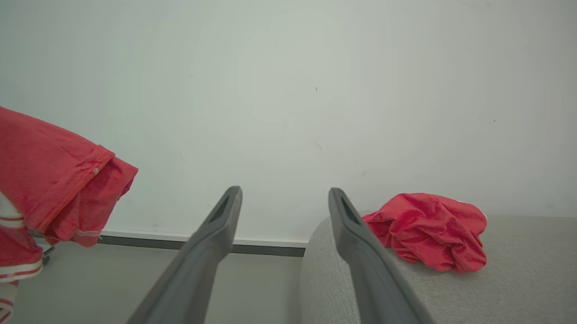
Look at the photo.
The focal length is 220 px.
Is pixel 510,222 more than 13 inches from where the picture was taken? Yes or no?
yes
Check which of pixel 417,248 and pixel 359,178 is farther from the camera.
pixel 359,178
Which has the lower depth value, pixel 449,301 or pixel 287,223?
pixel 449,301
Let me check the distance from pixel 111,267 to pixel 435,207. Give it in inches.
37.2 inches
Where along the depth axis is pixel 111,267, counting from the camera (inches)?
28.5 inches
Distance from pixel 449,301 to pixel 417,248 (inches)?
2.8 inches
